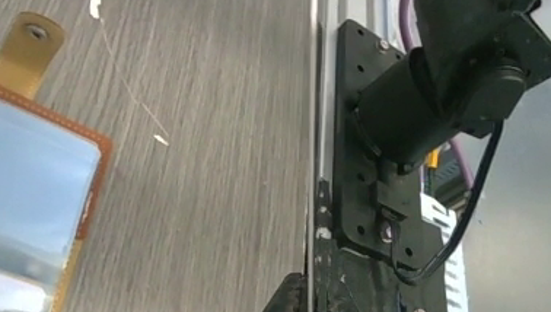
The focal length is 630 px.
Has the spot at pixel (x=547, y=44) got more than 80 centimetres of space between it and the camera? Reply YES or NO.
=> NO
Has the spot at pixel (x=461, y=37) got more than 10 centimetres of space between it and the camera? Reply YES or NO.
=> YES
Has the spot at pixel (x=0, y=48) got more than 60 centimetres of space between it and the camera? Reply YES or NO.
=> NO
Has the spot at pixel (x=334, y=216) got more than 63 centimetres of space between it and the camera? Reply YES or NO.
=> NO
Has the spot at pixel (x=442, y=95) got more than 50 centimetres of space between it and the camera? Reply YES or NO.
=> NO
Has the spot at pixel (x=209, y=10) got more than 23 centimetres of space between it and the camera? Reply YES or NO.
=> YES
